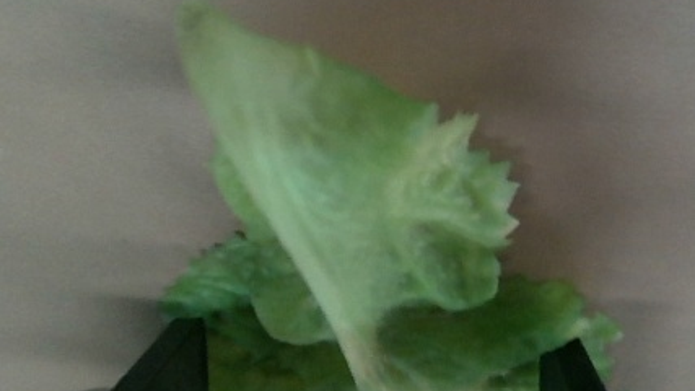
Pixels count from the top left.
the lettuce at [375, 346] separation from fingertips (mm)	54
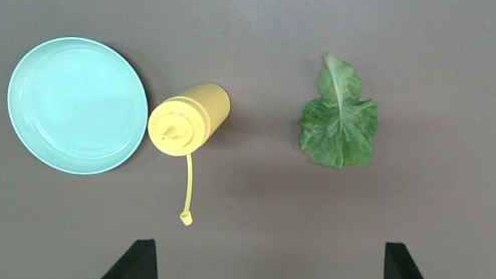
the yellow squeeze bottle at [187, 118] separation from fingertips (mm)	272
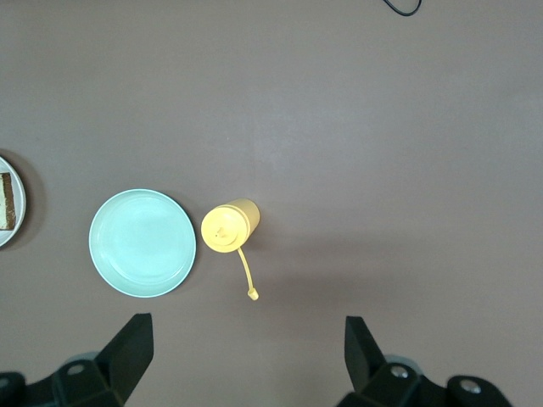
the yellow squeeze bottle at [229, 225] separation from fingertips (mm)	273
